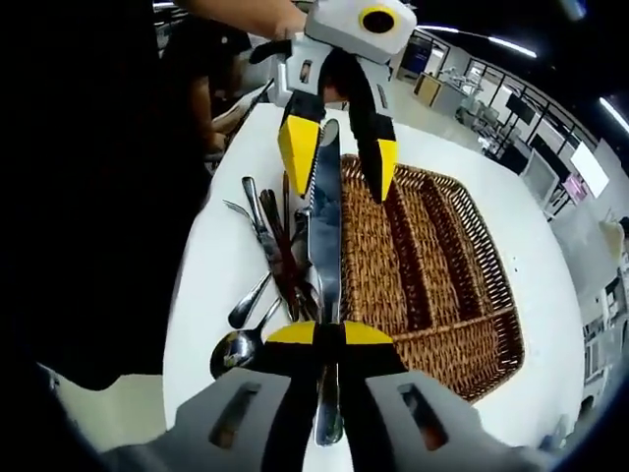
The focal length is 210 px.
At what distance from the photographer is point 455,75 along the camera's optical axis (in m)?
3.351

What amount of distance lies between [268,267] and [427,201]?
0.280 m

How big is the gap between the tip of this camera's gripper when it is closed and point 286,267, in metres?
0.106

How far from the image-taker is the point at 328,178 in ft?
0.415

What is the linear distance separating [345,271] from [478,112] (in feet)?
20.735

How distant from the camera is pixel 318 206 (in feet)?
0.400

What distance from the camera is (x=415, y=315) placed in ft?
0.674

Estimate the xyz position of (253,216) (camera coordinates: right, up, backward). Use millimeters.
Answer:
(-98, 18, -267)

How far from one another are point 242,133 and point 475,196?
57.2cm

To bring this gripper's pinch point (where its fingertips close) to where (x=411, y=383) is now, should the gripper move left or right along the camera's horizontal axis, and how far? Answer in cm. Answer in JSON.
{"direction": "right", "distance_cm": 1.8}

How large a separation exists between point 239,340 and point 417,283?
0.653 ft

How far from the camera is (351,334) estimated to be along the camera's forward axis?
0.309 feet

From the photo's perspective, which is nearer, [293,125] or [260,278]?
[293,125]

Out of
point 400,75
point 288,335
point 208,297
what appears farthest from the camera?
point 400,75

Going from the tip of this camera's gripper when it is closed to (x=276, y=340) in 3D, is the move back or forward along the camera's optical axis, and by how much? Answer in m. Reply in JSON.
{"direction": "back", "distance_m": 0.040}

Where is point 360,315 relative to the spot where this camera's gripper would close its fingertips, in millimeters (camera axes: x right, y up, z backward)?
(18, -18, -39)

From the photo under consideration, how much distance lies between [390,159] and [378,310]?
0.534 feet

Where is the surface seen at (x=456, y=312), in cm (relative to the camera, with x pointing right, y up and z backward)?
(17.7, -11.2, -22.5)

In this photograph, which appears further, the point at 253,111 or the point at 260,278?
the point at 253,111

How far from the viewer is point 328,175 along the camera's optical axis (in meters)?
0.127

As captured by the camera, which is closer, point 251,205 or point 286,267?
point 286,267

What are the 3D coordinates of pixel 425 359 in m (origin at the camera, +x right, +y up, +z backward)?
(0.115, -0.150, -0.186)

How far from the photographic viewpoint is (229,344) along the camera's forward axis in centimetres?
16.1

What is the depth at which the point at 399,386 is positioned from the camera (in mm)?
52

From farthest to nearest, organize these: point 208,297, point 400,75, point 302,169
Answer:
point 400,75 > point 208,297 > point 302,169

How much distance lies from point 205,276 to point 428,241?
308mm

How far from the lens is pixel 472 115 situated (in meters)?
3.831
